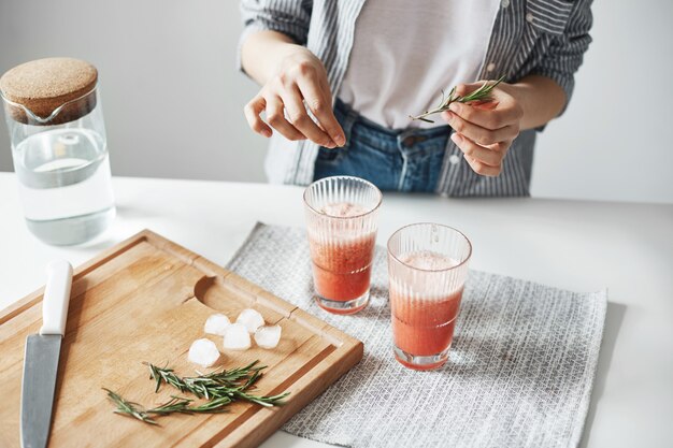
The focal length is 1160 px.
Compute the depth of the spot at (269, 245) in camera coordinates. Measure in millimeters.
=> 1271 millimeters.
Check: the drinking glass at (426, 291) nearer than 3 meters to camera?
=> Yes.
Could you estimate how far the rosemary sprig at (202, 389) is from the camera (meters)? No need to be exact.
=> 1.04 meters.
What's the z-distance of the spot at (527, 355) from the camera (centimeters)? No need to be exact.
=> 112 centimeters.
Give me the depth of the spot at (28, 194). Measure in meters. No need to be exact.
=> 1.24 meters.
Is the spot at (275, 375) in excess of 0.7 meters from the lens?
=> Yes.
